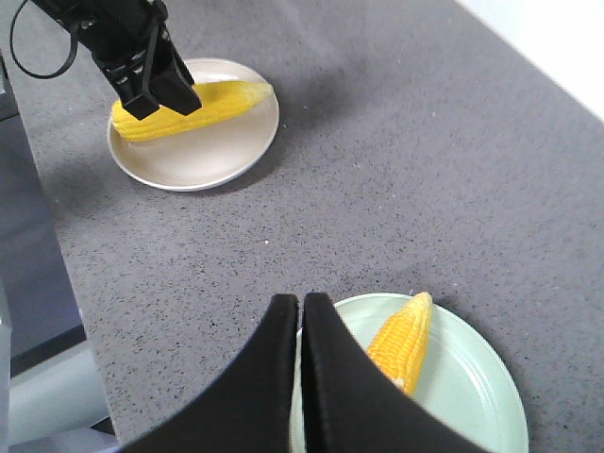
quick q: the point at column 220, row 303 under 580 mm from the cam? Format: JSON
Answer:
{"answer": true}
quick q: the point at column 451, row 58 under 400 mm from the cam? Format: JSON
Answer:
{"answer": false}
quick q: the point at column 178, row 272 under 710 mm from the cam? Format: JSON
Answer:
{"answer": true}
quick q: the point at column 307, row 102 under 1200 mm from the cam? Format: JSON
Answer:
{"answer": true}
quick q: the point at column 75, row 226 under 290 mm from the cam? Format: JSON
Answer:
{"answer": false}
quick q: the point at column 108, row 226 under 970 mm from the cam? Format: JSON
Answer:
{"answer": true}
